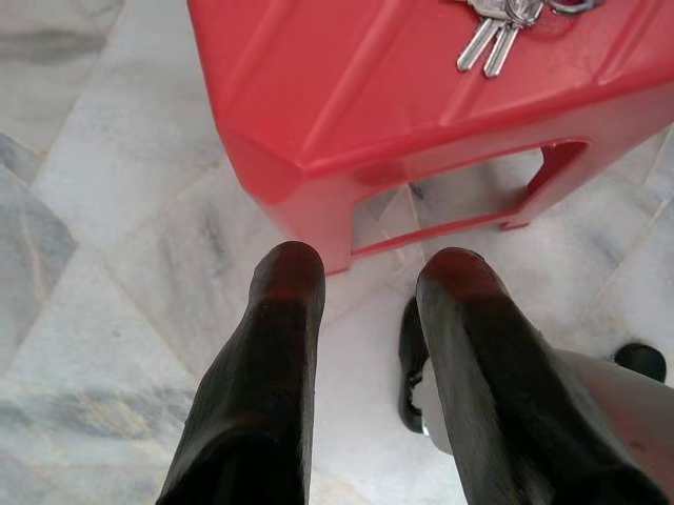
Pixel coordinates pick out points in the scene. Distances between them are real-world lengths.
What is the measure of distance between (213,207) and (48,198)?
0.925 feet

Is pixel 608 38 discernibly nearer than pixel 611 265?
Yes

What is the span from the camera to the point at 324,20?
0.625 ft

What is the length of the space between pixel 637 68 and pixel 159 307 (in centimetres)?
65.3

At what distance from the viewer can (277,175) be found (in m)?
0.194

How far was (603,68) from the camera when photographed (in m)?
0.179

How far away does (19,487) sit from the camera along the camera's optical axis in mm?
679

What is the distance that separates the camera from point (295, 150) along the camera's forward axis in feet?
0.629

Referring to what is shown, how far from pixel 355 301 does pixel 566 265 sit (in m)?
0.309

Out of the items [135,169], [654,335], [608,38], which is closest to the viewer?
[608,38]

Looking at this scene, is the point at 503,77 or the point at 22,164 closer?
the point at 503,77

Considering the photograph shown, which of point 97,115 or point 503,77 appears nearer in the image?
point 503,77

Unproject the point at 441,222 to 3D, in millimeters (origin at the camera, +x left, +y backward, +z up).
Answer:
(-145, -626, 46)

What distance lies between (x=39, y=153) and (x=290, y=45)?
69.3cm

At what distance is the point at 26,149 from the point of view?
693 millimetres

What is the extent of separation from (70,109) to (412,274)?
614 mm

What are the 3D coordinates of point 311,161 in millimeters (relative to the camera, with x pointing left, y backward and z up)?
(14, -191, 41)

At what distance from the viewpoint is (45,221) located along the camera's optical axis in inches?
26.96

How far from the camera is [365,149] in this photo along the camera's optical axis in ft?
0.618

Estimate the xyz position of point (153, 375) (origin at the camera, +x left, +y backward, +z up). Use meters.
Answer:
(0.296, -0.658, -0.190)

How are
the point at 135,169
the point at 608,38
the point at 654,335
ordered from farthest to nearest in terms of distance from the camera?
the point at 135,169 → the point at 654,335 → the point at 608,38

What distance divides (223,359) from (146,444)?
0.695 m

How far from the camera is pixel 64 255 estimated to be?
679 mm
